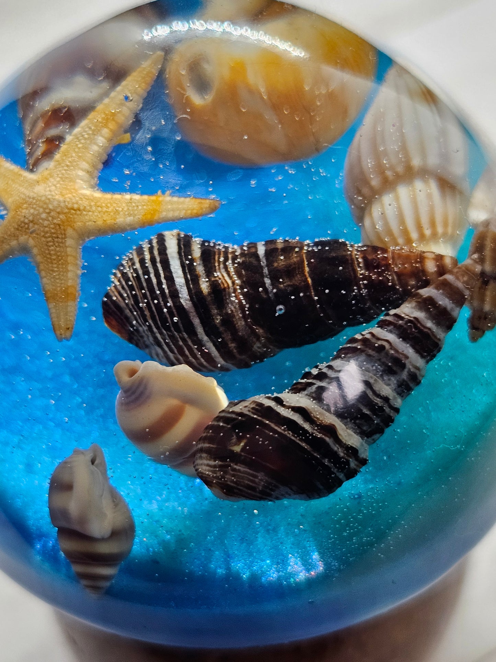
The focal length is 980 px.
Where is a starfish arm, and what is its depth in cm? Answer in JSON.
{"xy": [136, 211], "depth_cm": 7.7}
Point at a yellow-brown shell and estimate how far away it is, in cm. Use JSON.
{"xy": [269, 89], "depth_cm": 8.2}
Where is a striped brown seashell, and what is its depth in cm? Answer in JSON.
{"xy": [253, 294], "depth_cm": 7.3}
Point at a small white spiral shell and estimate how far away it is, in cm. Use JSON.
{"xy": [408, 170], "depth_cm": 7.9}
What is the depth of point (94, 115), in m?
0.082
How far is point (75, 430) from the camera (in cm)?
7.8
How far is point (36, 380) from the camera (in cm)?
7.8
